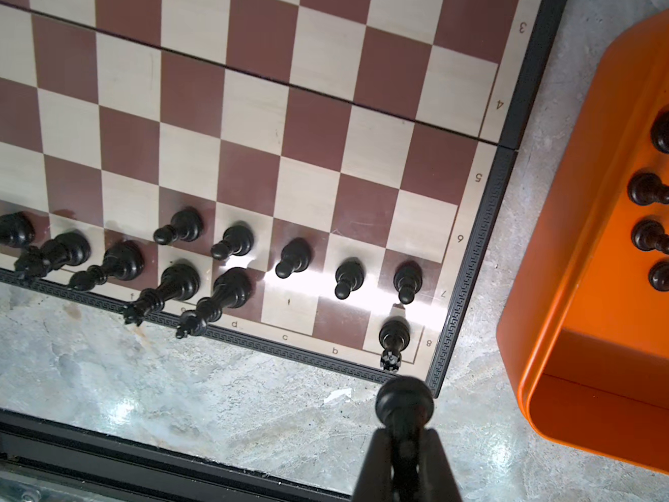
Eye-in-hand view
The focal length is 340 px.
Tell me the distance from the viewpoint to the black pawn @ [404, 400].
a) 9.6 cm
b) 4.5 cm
a
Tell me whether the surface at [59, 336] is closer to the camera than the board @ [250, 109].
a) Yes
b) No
b
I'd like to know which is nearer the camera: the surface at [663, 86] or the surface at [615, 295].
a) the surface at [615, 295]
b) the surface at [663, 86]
b
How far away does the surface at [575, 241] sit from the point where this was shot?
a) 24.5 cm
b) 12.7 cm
b
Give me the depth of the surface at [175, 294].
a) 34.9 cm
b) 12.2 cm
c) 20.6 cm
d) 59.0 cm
c
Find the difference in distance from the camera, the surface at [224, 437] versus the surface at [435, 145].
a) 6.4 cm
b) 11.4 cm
b
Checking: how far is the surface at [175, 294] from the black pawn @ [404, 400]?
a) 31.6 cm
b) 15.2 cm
b
